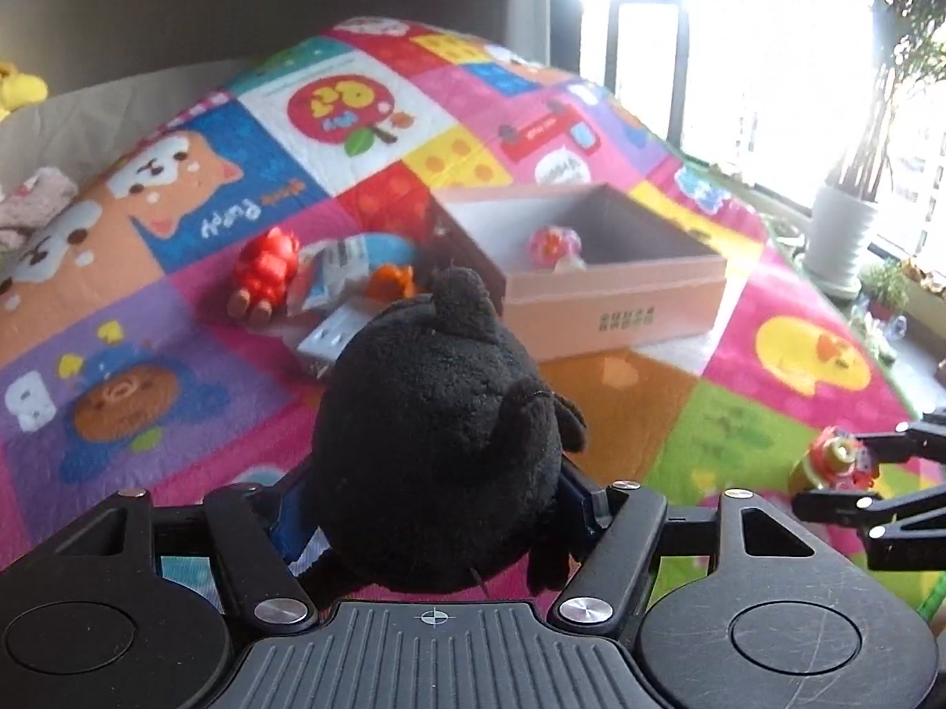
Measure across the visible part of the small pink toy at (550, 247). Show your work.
Actual span ≈ 4.9 cm
Edges: (529, 250), (581, 244)
Apparent span = √((581 - 529)² + (250 - 244)²) = 52 px
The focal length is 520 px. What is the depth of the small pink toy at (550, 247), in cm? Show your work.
Distance from the camera = focal length · actual span / apparent span = 520 · 4.9 / 52 = 49.0 cm
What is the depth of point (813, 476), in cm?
21.9
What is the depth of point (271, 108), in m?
0.555
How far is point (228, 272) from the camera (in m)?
0.434
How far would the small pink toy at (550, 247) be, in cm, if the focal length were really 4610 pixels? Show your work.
Distance from the camera = focal length · actual span / apparent span = 4610 · 4.9 / 52 = 434.4 cm
